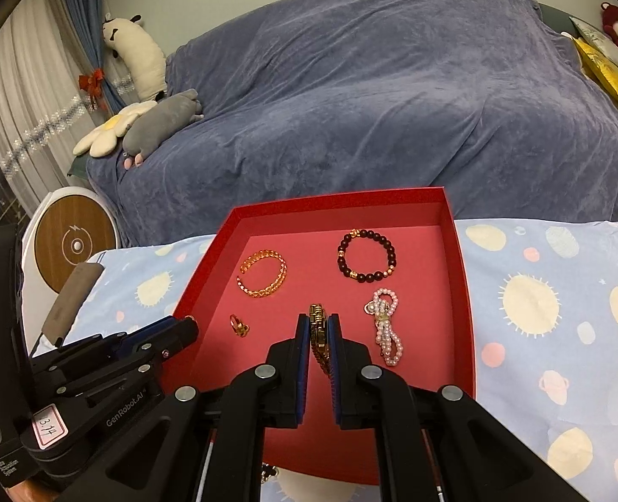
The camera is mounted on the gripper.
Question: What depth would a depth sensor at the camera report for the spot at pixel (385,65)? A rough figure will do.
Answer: roughly 734 millimeters

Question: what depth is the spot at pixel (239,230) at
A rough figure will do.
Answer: roughly 312 millimeters

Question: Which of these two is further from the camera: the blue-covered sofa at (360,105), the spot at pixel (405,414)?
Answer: the blue-covered sofa at (360,105)

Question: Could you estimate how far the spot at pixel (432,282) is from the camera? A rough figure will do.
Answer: roughly 212 millimeters

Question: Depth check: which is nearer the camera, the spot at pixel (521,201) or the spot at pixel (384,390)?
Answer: the spot at pixel (384,390)

